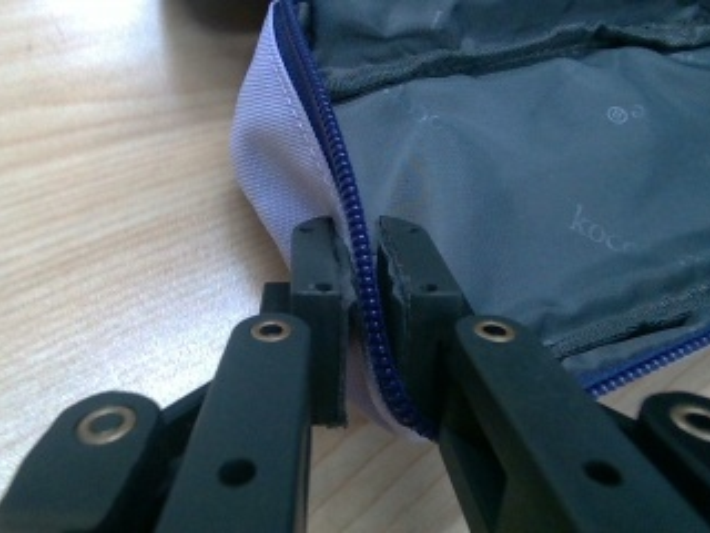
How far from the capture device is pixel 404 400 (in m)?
0.084

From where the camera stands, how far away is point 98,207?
5.15 inches

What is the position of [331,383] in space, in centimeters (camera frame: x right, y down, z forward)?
(-0.4, 2.0, 8.1)

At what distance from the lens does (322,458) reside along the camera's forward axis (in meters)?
0.115

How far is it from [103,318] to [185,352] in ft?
0.074

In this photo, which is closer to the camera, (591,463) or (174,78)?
(591,463)

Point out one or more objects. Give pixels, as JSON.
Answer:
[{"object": "blue zipper", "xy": [342, 187]}]

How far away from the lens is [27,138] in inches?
5.34

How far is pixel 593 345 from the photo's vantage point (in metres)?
0.107

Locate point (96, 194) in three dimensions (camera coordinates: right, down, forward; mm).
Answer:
(-74, -21, 132)

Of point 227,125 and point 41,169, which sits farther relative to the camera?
point 227,125

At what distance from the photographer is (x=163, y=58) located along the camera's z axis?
6.29 inches

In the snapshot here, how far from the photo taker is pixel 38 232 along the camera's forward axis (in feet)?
0.406

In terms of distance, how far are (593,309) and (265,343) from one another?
0.078 m

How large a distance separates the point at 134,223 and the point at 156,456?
0.291 ft

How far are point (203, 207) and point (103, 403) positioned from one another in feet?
0.286

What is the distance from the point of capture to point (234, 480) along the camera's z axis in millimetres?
53

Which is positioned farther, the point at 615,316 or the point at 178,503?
the point at 615,316
